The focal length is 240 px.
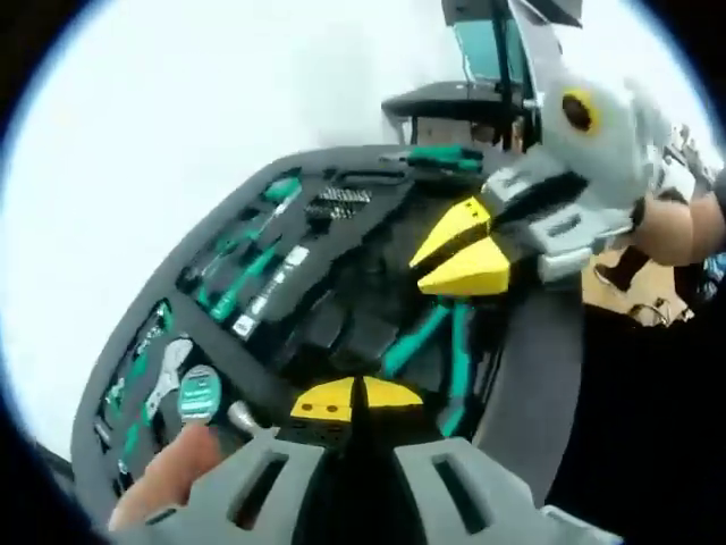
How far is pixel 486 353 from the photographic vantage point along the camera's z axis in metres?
0.123

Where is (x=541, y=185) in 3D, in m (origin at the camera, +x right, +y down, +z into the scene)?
(0.104, -0.051, 0.109)

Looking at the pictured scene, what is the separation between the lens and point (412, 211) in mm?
232

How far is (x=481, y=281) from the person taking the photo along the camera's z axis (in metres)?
0.106

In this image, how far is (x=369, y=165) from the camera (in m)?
0.331

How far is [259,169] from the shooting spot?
58.5 cm

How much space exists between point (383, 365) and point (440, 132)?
1357mm

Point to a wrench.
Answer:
(170, 369)

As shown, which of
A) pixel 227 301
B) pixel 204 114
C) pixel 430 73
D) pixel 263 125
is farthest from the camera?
pixel 430 73

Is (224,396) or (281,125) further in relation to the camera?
(281,125)

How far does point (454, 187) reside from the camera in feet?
0.807

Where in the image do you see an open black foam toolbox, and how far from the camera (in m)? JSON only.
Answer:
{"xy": [340, 312], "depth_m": 0.173}

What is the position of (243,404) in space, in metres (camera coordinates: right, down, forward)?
(-0.083, 0.089, 0.127)

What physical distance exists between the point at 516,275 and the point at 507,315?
47mm

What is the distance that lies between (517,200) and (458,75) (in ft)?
7.943

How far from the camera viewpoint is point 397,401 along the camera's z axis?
8.3 cm

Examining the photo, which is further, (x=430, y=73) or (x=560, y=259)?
(x=430, y=73)

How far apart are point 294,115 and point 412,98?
2.133 feet

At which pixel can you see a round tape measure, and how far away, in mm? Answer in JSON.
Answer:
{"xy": [199, 392], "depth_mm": 136}

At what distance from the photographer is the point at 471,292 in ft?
0.370
